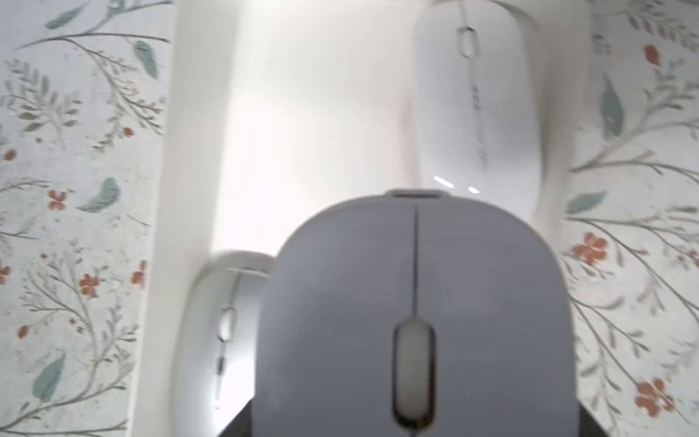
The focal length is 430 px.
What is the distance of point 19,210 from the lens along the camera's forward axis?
0.290m

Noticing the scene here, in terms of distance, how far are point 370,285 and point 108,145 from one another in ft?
0.789

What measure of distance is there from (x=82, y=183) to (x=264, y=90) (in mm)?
120

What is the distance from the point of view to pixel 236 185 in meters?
0.249

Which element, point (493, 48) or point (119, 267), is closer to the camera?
point (493, 48)

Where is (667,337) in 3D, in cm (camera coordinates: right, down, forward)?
(15.8, 5.6, 19.8)

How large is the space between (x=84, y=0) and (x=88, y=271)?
5.66 inches

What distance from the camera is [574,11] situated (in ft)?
0.533

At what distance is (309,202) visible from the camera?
238 mm

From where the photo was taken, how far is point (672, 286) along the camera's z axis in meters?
0.195

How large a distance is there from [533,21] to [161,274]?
20.7 centimetres

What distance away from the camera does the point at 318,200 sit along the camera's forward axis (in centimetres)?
23.7

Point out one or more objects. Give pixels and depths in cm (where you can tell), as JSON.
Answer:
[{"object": "pale grey mouse", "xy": [415, 366]}, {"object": "storage box", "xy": [311, 72], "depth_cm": 23.1}, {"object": "silver mouse", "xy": [218, 347], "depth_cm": 23.9}]

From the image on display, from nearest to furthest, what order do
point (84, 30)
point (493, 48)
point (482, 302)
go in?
point (482, 302) < point (493, 48) < point (84, 30)

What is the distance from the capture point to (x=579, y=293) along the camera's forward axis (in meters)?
0.207

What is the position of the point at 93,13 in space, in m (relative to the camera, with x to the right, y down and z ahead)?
(-0.141, -0.109, 0.265)

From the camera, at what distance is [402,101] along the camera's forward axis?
0.219m

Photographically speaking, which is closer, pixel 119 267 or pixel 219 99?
pixel 219 99
